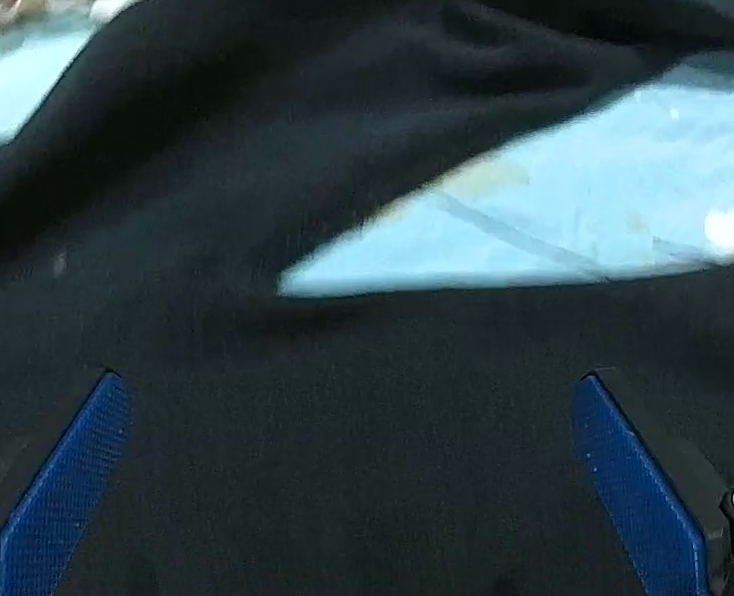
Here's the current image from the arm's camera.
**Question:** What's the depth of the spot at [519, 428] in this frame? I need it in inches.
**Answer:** 7.0 inches

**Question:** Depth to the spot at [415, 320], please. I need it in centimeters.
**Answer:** 19.7 centimeters

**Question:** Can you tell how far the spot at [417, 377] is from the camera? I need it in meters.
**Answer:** 0.187 meters

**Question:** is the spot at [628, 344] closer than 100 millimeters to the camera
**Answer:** no

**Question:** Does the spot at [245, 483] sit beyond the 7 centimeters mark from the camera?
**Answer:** yes

